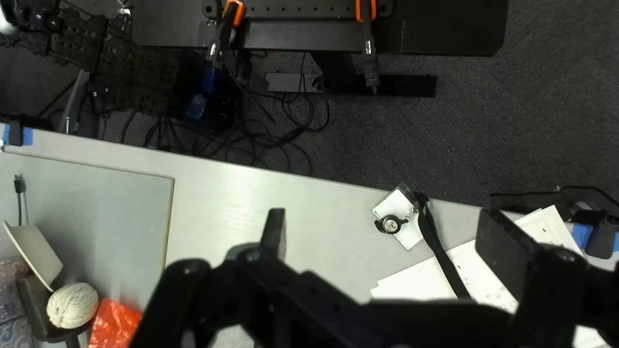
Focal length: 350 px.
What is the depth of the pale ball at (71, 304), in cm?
63.8
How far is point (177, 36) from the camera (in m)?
0.62
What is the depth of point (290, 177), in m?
0.60
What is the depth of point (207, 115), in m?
1.31
